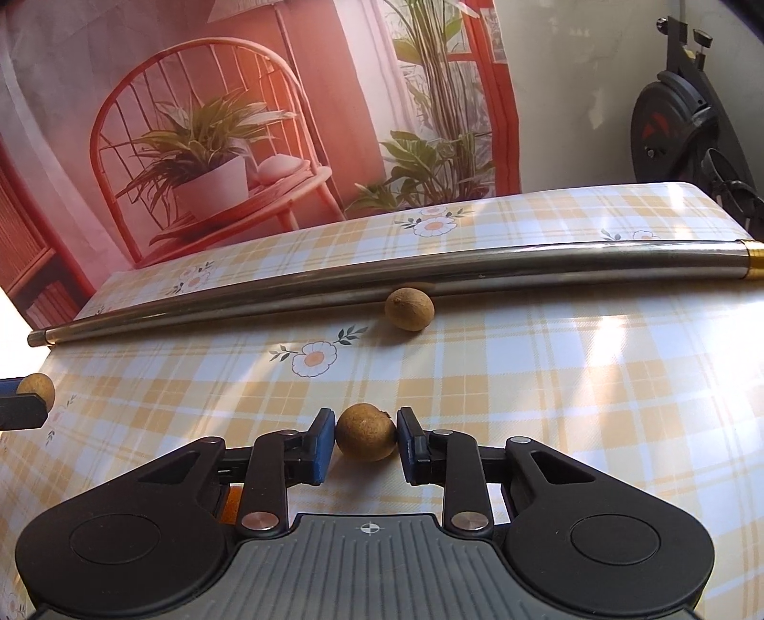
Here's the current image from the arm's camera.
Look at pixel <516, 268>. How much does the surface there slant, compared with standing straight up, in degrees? 30
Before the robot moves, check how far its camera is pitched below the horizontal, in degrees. 39
